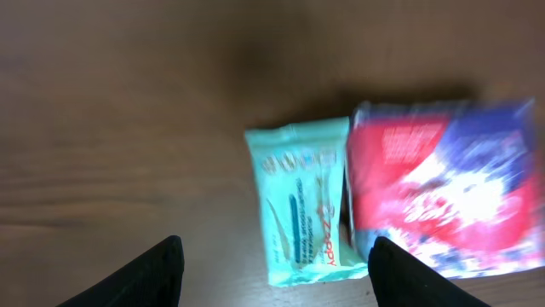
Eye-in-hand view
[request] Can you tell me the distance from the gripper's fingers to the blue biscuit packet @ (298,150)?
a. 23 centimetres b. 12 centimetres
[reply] b.
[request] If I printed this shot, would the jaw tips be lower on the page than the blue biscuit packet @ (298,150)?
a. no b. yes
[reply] b.
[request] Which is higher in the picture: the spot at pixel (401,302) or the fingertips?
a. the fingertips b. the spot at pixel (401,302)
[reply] a.
